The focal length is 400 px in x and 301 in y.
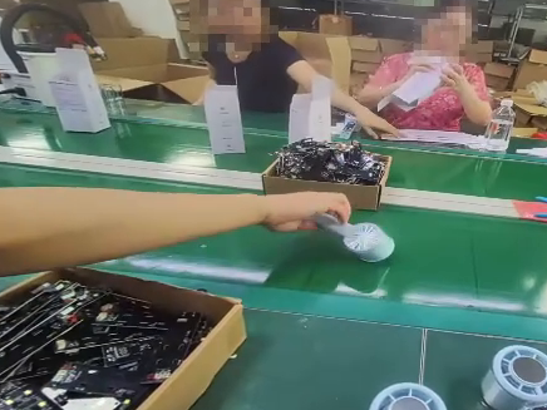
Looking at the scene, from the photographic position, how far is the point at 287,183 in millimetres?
690

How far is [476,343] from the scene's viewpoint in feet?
1.30

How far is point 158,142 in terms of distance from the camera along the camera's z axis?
1389 millimetres

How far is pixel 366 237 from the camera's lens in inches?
20.93

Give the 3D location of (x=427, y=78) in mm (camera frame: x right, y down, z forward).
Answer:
(382, -439, 939)

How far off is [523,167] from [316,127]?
62.8 centimetres

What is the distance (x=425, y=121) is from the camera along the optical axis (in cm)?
123.4

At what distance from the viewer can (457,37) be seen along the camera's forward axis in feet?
3.66

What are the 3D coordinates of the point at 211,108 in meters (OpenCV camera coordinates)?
(-0.126, -0.280, 0.935)

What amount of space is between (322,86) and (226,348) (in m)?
0.70

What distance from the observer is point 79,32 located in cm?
154.5

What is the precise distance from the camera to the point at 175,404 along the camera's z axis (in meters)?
0.36

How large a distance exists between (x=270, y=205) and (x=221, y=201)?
62 mm

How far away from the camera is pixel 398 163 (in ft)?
3.86

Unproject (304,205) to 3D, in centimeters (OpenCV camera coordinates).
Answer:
(4.0, 0.1, 51.9)
